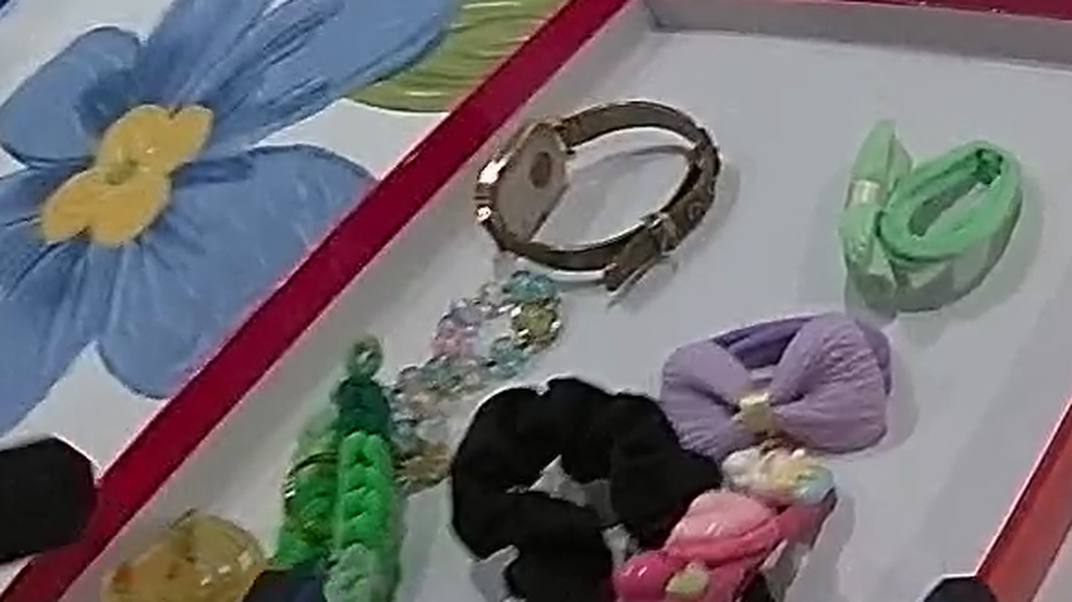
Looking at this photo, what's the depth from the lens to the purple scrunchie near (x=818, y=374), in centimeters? 22.3 cm
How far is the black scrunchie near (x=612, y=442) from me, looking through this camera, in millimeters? 222 mm
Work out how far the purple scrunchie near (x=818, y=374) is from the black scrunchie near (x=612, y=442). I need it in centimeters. 4.3 cm
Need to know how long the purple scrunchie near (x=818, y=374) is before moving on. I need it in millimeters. 48 mm
